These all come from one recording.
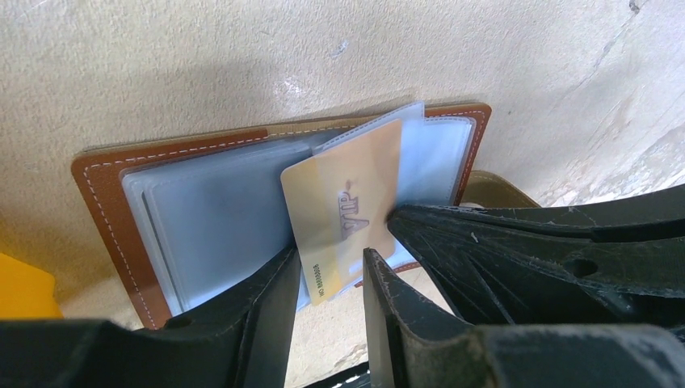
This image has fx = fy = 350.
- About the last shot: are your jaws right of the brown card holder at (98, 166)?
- yep
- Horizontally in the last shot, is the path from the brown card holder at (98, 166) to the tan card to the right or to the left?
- right
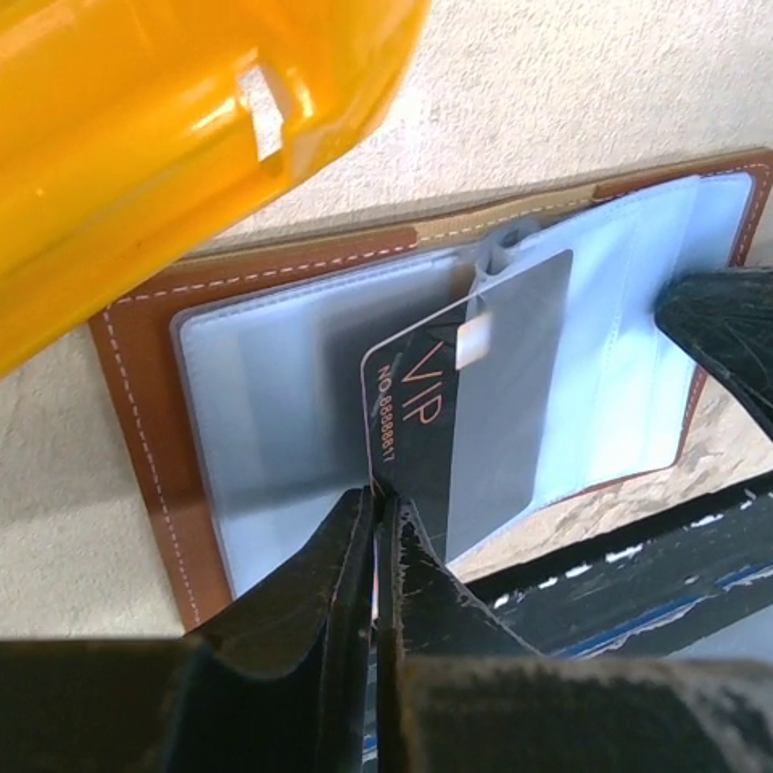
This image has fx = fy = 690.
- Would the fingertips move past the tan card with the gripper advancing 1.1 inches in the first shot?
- yep
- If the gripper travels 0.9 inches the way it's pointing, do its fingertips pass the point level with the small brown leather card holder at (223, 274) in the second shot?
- yep
